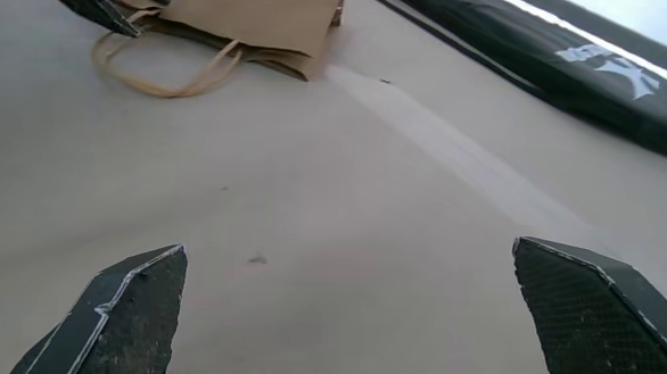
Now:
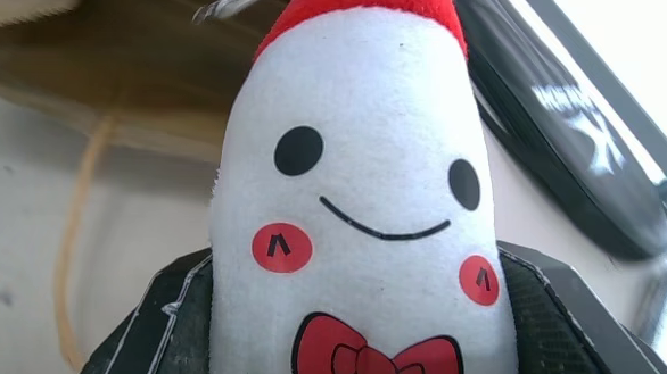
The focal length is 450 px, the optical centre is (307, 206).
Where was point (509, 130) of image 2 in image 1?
[547, 91]
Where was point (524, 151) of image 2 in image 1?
[568, 103]
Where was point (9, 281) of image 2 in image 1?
[253, 243]
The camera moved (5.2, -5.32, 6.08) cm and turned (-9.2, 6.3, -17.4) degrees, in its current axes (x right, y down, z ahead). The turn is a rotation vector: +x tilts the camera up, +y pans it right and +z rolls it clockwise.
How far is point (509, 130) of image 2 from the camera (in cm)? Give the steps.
In image 1: (547, 91)
Lens distortion: small
With the camera's turn undone = (547, 91) rotated by (9.2, -6.3, 17.4) degrees = (529, 91)
Parallax in y = 91 - 130 = -39 px
Pixels from centre = 91 - 206 = -115 px
Depth = (focal length * move down - pixels from centre * move ahead) / parallax = (450 * (-5.32) - (-115) * 6.08) / (-39) = (-2394 - (-699.2)) / (-39) = -1694.8 / (-39) = 43.5 cm
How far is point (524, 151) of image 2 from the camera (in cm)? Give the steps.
In image 1: (568, 103)
Lens distortion: small
With the camera's turn undone = (568, 103) rotated by (9.2, -6.3, 17.4) degrees = (542, 109)
Parallax in y = 109 - 151 = -42 px
Pixels from centre = 109 - 206 = -97 px
Depth = (focal length * move down - pixels from centre * move ahead) / parallax = (450 * (-5.32) - (-97) * 6.08) / (-42) = (-2394 - (-589.76)) / (-42) = -1804.24 / (-42) = 43.0 cm
